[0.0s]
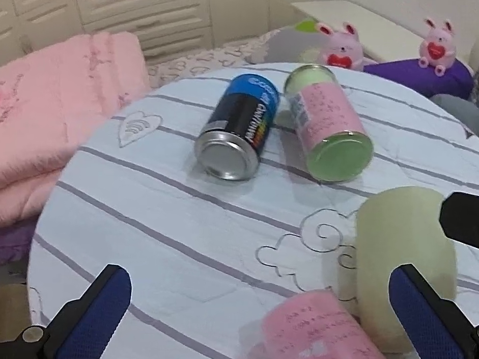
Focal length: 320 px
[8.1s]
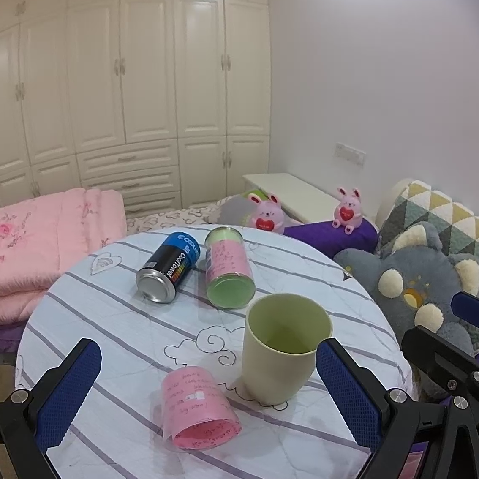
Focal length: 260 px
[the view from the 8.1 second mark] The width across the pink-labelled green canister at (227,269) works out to 6.1 centimetres.
